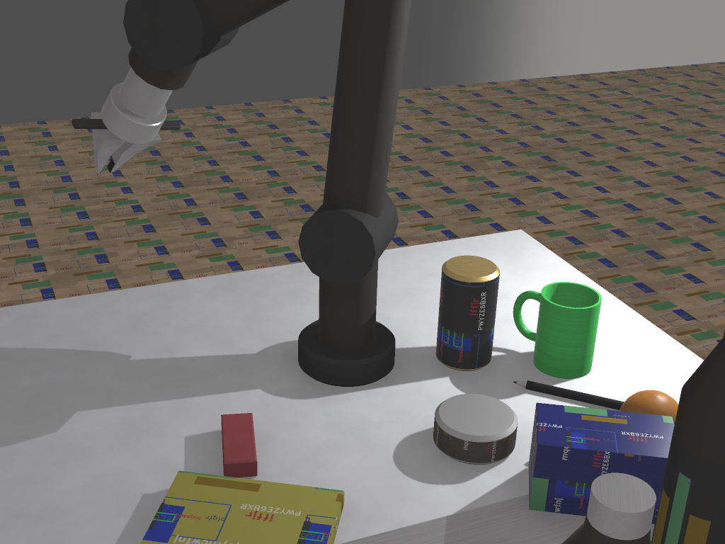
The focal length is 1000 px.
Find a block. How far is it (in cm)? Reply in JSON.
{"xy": [238, 445], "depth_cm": 98.8}
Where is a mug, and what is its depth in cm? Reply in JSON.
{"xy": [563, 328], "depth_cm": 113.1}
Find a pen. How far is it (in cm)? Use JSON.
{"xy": [571, 394], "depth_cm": 111.2}
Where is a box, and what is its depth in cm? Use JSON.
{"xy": [592, 453], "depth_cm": 90.2}
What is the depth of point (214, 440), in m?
1.028
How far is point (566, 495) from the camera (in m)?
0.926
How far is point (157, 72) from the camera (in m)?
1.024
